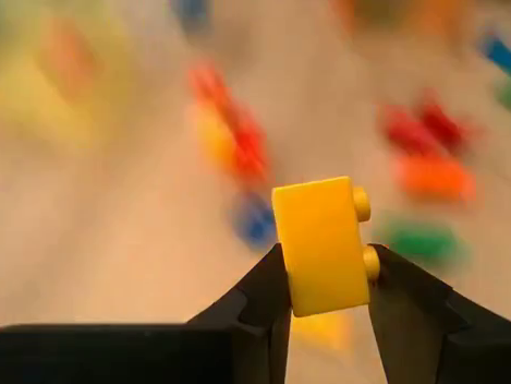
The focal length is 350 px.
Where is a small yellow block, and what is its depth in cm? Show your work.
Position in the image: (318, 244)
Opposite edges: (316, 181), (339, 310)
Size in pixels = sqrt((339 - 316)**2 + (310 - 181)**2) = 131 px
Physical size ~ 3.2 cm
Distance from the camera = focal length * physical size / size in pixels = 350 * 3.2 / 131 = 8.5 cm
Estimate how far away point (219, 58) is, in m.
0.41
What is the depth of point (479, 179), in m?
0.36
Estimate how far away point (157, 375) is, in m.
0.04
